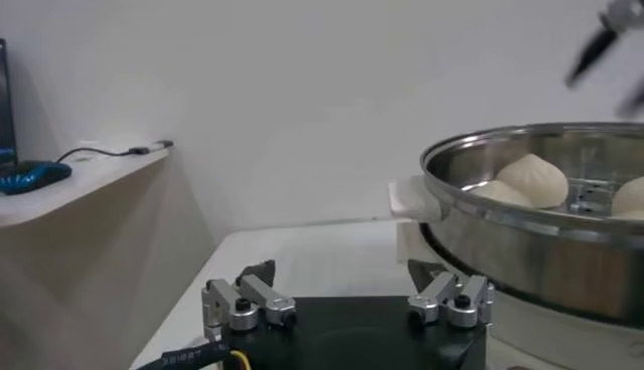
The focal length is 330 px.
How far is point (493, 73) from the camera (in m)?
0.597
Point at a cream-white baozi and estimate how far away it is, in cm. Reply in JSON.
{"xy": [530, 174], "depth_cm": 36.8}
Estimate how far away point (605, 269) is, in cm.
20.1
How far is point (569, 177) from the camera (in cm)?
42.0
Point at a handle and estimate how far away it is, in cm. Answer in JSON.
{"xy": [415, 204], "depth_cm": 30.6}
